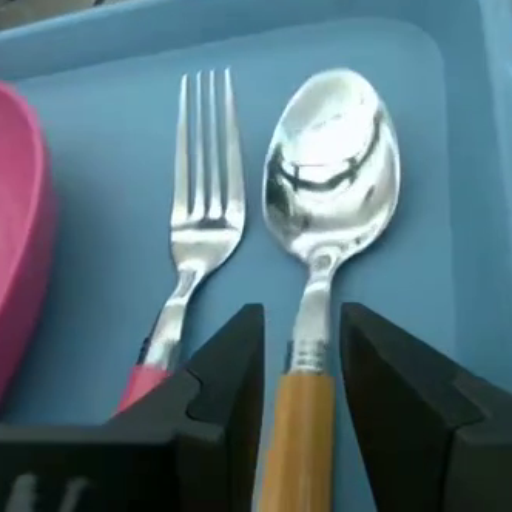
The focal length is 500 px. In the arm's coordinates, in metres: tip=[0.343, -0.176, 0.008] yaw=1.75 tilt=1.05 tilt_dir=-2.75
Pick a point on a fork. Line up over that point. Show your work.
Fork: pixel (196, 235)
Spot straight below the gripper: (312, 344)
Error right in the picture ≈ -0.035 m
Error up in the picture ≈ 0.044 m
Picture right, in the arm's axes = (cos(yaw), sin(yaw)) = (cos(1.75), sin(1.75)) = (-0.178, 0.984)
Picture up, in the arm's axes = (-sin(yaw), cos(yaw)) = (-0.984, -0.178)
Move = error right × picture right + error up × picture up = -0.035 × (-0.178, 0.984) + 0.044 × (-0.984, -0.178) = (-0.037, -0.042) m
New position = tip + move = (0.343, -0.176) + (-0.037, -0.042) = (0.306, -0.218) m
Length of the move = √((-0.037)² + (-0.042)²) = 0.056 m
Already lined up (within 0.02 m)? 0.056 ≥ 0.02, so no
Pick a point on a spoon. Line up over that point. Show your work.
Spoon: pixel (330, 165)
Spot straight below the gripper: (312, 344)
Error right in the picture ≈ 0.010 m
Error up in the picture ≈ 0.051 m
Picture right, in the arm's axes = (cos(yaw), sin(yaw)) = (cos(1.75), sin(1.75)) = (-0.178, 0.984)
Picture up, in the arm's axes = (-sin(yaw), cos(yaw)) = (-0.984, -0.178)
Move = error right × picture right + error up × picture up = 0.010 × (-0.178, 0.984) + 0.051 × (-0.984, -0.178) = (-0.052, 0.001) m
New position = tip + move = (0.343, -0.176) + (-0.052, 0.001) = (0.291, -0.175) m
Length of the move = √((-0.052)² + 0.001²) = 0.052 m
Already lined up (within 0.02 m)? 0.052 ≥ 0.02, so no
